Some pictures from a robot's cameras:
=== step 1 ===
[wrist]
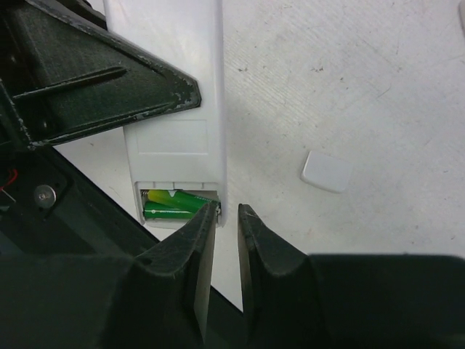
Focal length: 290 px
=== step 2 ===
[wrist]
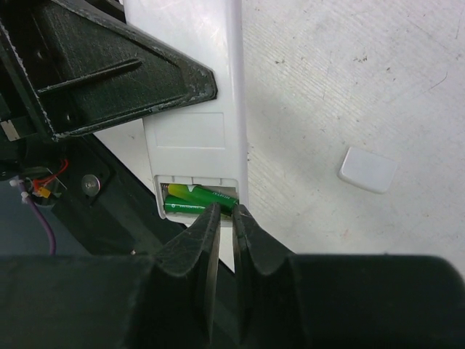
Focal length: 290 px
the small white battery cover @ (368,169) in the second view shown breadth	2.0 in
